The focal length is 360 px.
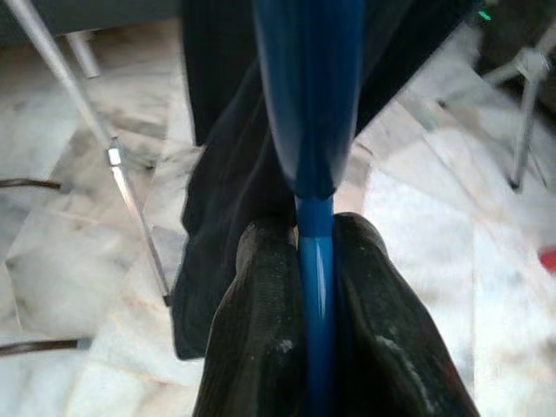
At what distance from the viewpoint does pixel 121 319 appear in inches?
33.30

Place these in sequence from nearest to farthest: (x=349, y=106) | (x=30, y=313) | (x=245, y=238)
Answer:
(x=349, y=106)
(x=245, y=238)
(x=30, y=313)

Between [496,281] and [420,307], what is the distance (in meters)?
1.07

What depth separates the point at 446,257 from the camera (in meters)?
0.98

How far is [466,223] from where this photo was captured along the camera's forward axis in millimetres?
1041

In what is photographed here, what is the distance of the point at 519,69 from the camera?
100.8 cm

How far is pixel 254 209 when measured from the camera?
0.10 m

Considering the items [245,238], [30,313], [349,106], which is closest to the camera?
[349,106]

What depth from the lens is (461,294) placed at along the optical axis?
3.065 ft

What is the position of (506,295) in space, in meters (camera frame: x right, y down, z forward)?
(0.605, 0.237, 0.940)

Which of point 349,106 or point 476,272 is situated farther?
point 476,272

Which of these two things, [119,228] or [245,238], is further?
[119,228]

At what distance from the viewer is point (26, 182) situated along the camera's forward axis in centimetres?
93.7

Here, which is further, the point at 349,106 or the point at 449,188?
the point at 449,188

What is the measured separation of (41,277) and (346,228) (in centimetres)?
103.8

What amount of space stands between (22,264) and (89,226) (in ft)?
0.59

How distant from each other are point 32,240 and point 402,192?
3.483ft

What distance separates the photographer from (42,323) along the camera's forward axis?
0.84 meters

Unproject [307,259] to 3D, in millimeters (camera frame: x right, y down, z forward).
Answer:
(6, 11, 72)

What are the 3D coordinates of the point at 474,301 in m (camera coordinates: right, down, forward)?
(0.511, 0.249, 0.926)

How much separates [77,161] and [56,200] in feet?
0.48

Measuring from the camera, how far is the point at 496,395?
32.24 inches

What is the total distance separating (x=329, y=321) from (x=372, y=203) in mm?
1026
